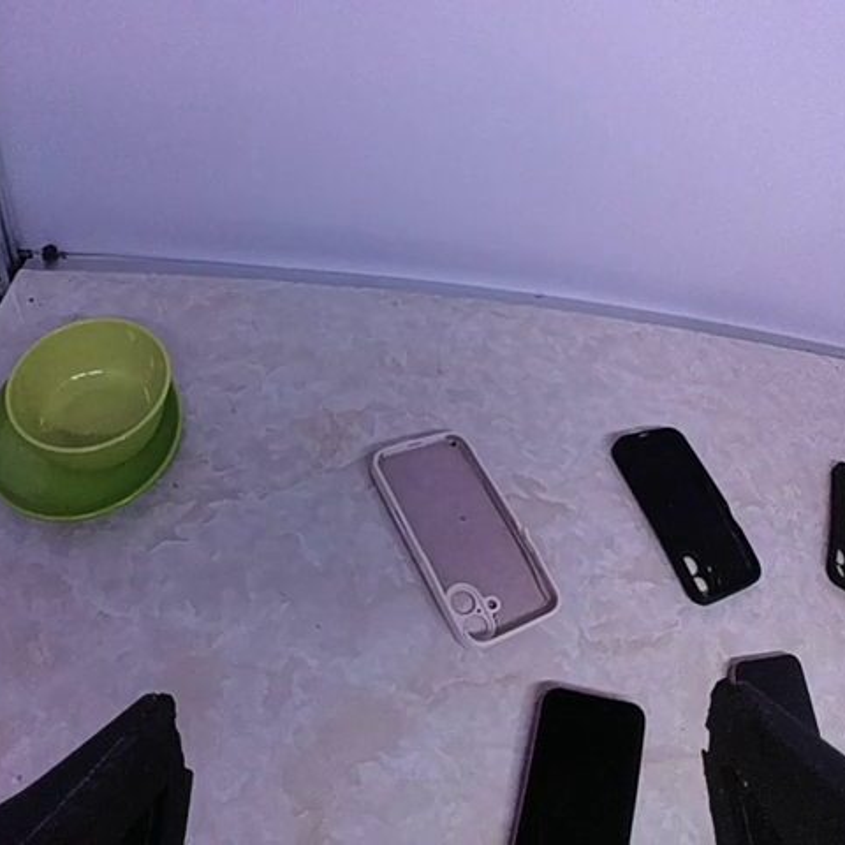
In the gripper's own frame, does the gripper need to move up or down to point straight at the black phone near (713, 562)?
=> down
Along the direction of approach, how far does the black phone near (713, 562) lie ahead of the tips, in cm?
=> roughly 28.0 centimeters
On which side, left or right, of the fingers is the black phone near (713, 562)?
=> right
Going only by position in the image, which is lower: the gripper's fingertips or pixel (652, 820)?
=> pixel (652, 820)
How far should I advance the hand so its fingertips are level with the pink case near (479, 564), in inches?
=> roughly 10.0 inches
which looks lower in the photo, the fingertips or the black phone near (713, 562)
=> the fingertips
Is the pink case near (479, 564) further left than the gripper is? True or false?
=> false
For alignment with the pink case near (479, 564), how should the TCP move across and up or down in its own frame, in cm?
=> right 2.8 centimeters, then down 16.9 centimeters
